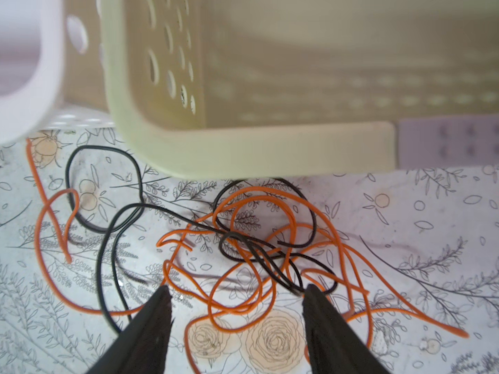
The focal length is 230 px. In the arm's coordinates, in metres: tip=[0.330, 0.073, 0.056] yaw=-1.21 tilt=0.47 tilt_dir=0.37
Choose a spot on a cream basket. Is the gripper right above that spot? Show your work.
Cream basket: pixel (233, 72)
Where the gripper would land: (235, 258)
Gap right in the picture ≈ -0.002 m
Gap up in the picture ≈ 0.100 m
Picture right, in the arm's axes = (cos(yaw), sin(yaw)) = (cos(-1.21), sin(-1.21)) = (0.353, -0.936)
Picture up, in the arm's axes = (-sin(yaw), cos(yaw)) = (0.936, 0.353)
Move = gap right · picture right + gap up · picture up = -0.002 · (0.353, -0.936) + 0.100 · (0.936, 0.353) = (0.093, 0.037) m
New position = tip + move = (0.330, 0.073) + (0.093, 0.037) = (0.423, 0.110) m
Length of the move = √(0.093² + 0.037²) = 0.100 m
Lined up (within 0.02 m)? 0.100 ≥ 0.02, so no
